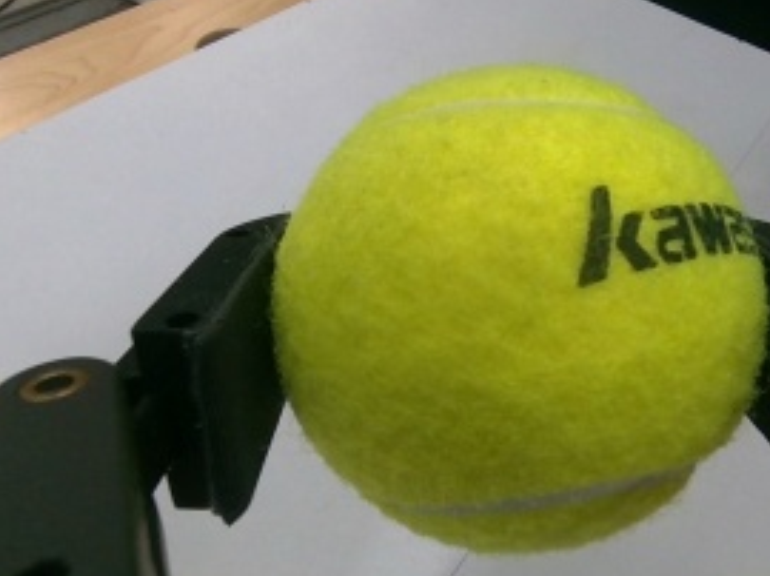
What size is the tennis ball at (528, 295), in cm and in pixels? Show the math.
Actual span ≈ 6.3 cm
Edges: (353, 483), (683, 131)
Span in the image = √((683 - 353)² + (483 - 131)²) = 482 px
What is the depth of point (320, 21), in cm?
40.7
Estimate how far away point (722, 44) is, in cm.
45.7
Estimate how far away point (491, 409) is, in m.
0.070
